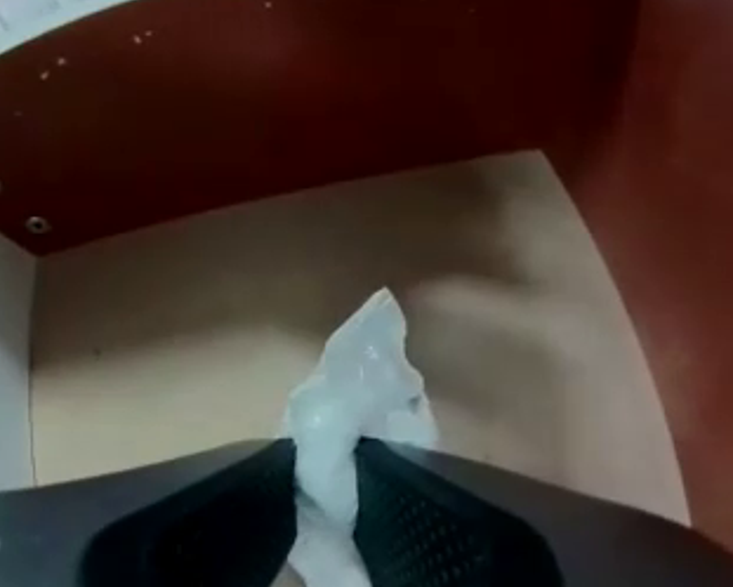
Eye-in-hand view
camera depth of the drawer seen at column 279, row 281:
14 cm
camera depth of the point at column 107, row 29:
7 cm
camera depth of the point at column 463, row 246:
15 cm
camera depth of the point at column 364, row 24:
9 cm
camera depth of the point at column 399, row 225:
15 cm
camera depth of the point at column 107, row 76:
8 cm
